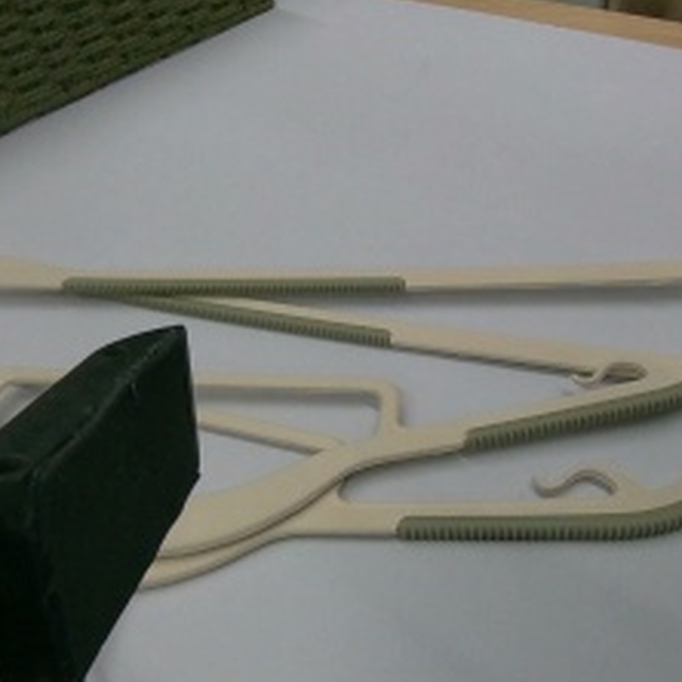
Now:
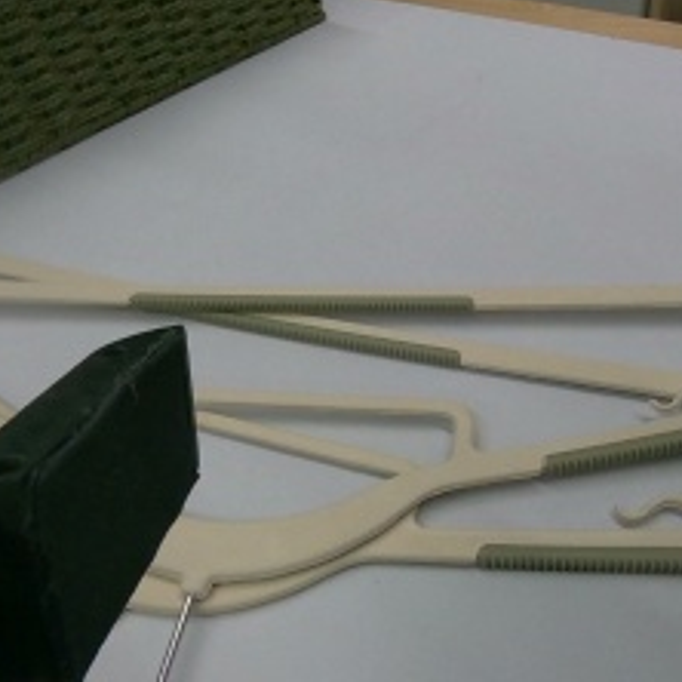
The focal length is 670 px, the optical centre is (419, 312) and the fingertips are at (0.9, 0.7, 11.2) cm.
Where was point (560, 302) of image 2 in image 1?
[490, 282]
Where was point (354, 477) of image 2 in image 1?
[279, 454]
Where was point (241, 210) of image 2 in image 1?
[181, 195]
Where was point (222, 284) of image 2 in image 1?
[159, 268]
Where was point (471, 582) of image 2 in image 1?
[391, 553]
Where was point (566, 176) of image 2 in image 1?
[506, 161]
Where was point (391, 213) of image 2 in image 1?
[330, 197]
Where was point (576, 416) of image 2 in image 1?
[499, 391]
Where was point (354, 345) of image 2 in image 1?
[287, 326]
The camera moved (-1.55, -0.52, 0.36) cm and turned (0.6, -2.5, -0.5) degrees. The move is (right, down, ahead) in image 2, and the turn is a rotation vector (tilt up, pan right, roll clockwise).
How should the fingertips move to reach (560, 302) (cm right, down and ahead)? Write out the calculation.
In image 1: (490, 282)
Lens distortion: small
With the camera's turn undone = (490, 282) rotated by (-0.6, 2.5, 0.5) degrees = (520, 290)
Parallax in x = 520 - 560 = -40 px
Pixels from centre = 520 - 419 = 101 px
Depth = (focal length * move right - pixels from centre * move ahead) / parallax = (670 * (-1.55) - 101 * 0.36) / (-40) = (-1038.5 - 36.36) / (-40) = -1074.86 / (-40) = 26.9 cm
Right of the camera = (x - centre x) * depth / focal length = (560 - 419) * 26.9 / 670 = 5.7 cm
Down from the camera = (y - centre y) * depth / focal length = (302 - 312) * 26.9 / 670 = -0.4 cm
Offset = (right, down, depth) - fingertips = (5.7, -0.4, 26.9) - (0.9, 0.7, 11.2) = (4.8, -1.1, 15.7) cm
Between the fingers? no
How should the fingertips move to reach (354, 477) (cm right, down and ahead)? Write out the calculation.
In image 1: (279, 454)
Lens distortion: small
With the camera's turn undone = (279, 454) rotated by (-0.6, 2.5, 0.5) degrees = (308, 459)
Parallax in x = 308 - 354 = -46 px
Pixels from centre = 308 - 419 = -111 px
Depth = (focal length * move right - pixels from centre * move ahead) / parallax = (670 * (-1.55) - (-111) * 0.36) / (-46) = (-1038.5 - (-39.96)) / (-46) = -998.54 / (-46) = 21.7 cm
Right of the camera = (x - centre x) * depth / focal length = (354 - 419) * 21.7 / 670 = -2.1 cm
Down from the camera = (y - centre y) * depth / focal length = (477 - 312) * 21.7 / 670 = 5.3 cm
Offset = (right, down, depth) - fingertips = (-2.1, 5.3, 21.7) - (0.9, 0.7, 11.2) = (-3.0, 4.6, 10.5) cm
Between the fingers? no
